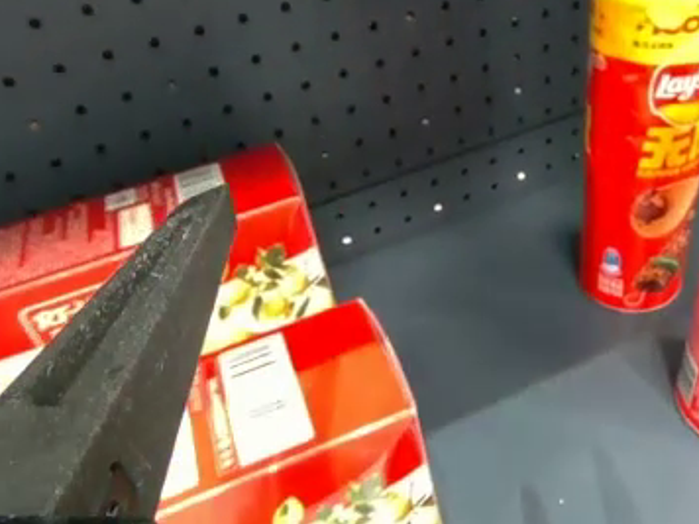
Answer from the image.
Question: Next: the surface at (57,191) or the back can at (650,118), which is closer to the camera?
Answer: the back can at (650,118)

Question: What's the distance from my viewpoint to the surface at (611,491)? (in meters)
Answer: 0.309 meters

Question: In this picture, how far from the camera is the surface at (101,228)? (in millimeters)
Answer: 305 millimeters

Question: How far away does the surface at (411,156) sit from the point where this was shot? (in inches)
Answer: 17.8 inches

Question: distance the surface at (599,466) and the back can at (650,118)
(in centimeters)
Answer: 18.1 centimeters

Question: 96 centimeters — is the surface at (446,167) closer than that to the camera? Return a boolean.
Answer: true

